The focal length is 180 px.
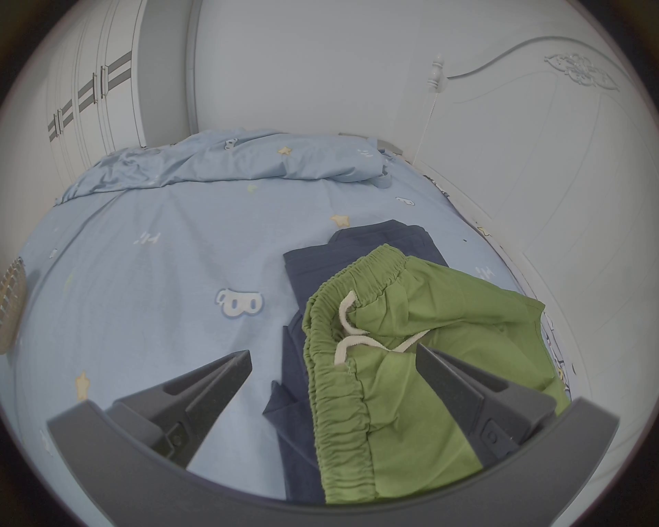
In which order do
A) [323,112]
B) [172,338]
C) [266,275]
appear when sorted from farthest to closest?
[323,112], [266,275], [172,338]

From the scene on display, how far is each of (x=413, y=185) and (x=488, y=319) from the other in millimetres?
490

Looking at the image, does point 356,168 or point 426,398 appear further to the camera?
point 356,168

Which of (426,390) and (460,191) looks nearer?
(426,390)

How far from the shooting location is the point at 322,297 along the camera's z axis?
13.3cm

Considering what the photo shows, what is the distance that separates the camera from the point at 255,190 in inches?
13.91

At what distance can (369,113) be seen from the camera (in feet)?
3.398

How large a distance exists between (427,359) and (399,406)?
0.045m

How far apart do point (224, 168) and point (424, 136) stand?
839 mm

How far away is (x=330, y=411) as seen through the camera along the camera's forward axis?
0.088 m

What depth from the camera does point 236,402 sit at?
0.114 m

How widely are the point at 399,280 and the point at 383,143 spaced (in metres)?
1.347

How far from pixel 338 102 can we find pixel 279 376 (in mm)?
1493

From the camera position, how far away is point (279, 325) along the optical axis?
169 millimetres

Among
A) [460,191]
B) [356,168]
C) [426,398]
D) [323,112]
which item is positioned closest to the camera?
[426,398]

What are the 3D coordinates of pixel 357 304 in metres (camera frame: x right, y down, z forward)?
(0.022, 0.030, 0.131)

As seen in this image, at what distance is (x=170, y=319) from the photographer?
0.481 feet

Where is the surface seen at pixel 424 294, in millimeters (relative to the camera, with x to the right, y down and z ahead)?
(81, 26, 138)

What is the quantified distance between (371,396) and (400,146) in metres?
1.400

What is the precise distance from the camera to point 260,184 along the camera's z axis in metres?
0.377

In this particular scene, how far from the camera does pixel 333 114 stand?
1.039m

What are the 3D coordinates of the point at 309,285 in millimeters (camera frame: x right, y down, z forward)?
(-21, 24, 199)

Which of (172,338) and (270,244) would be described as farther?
(270,244)
